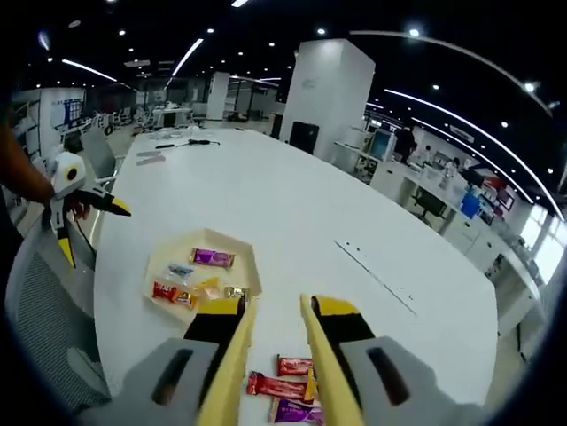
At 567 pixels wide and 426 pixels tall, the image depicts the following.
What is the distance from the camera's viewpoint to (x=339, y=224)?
56.5 centimetres

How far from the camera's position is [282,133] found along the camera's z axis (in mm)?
3305

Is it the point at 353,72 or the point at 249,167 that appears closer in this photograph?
the point at 249,167

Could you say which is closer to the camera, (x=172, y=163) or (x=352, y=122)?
(x=172, y=163)

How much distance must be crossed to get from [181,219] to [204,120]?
5.858 metres

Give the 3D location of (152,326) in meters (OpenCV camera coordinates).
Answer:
(-0.198, 0.172, 0.200)

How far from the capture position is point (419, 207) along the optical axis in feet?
9.251

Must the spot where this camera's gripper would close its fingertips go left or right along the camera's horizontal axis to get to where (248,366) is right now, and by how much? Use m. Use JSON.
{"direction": "left", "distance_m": 0.056}

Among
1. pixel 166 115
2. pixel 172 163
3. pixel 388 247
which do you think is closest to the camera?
pixel 388 247

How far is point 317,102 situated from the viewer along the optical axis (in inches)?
101.20

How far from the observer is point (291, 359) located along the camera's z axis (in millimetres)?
205

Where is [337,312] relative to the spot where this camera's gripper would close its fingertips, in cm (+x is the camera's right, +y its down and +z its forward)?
(1.7, -0.7, -4.7)

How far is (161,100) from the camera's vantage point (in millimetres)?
4508

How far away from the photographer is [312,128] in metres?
2.590

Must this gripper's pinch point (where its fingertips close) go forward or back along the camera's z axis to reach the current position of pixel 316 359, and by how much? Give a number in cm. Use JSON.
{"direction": "back", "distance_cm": 7.2}

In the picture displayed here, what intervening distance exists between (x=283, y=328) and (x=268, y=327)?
0.024 metres

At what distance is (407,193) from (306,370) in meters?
2.734

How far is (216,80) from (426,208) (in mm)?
6959

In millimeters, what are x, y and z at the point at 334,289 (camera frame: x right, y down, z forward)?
(109, 151, 346)

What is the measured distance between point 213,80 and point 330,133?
5035 mm

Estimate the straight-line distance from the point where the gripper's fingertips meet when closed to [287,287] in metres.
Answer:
0.221

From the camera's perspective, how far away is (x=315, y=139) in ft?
8.873

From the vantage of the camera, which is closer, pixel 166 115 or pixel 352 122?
pixel 352 122

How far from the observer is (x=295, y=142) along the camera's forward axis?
2744mm

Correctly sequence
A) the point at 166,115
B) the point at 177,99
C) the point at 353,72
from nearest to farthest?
the point at 353,72 → the point at 166,115 → the point at 177,99

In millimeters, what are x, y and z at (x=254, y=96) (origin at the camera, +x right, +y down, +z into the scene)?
(-907, -4166, 5560)

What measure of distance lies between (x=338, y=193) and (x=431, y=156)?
244.06 inches
